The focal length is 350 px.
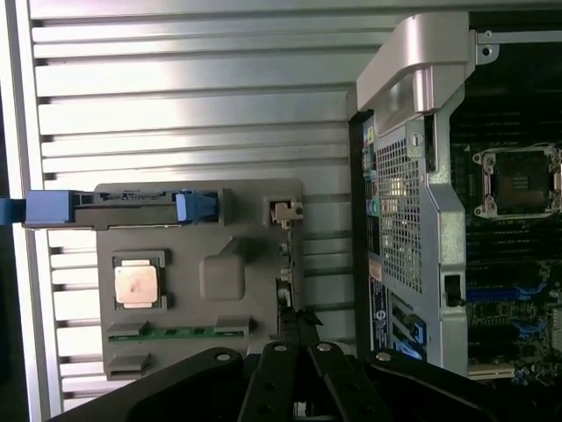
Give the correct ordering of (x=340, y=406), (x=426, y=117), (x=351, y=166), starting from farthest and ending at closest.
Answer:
(x=351, y=166), (x=426, y=117), (x=340, y=406)

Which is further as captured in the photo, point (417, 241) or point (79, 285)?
point (79, 285)

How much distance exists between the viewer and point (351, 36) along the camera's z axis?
36.5cm

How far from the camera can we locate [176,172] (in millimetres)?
371

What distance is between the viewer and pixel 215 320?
0.372 m

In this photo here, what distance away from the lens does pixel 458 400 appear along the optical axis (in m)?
0.081

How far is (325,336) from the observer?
1.257 feet

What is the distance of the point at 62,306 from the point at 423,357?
0.363 metres

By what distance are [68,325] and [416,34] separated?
1.393ft

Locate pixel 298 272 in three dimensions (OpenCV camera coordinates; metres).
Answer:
(0.019, 0.062, 0.375)

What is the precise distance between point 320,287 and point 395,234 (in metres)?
0.126

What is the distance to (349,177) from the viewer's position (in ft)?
1.233

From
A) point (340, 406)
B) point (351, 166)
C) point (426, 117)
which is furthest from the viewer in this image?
point (351, 166)

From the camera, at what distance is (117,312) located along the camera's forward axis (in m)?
0.363

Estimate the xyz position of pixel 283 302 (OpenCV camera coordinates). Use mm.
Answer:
(3, 76, 300)

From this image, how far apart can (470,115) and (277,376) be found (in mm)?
360

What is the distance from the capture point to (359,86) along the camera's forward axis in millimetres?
308

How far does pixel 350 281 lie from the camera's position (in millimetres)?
381

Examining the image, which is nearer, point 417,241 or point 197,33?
point 417,241

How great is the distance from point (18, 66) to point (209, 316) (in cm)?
33.3

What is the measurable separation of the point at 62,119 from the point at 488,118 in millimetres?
450

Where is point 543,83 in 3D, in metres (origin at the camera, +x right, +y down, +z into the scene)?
(0.250, -0.125, 0.324)

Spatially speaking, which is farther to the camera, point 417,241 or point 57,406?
point 57,406
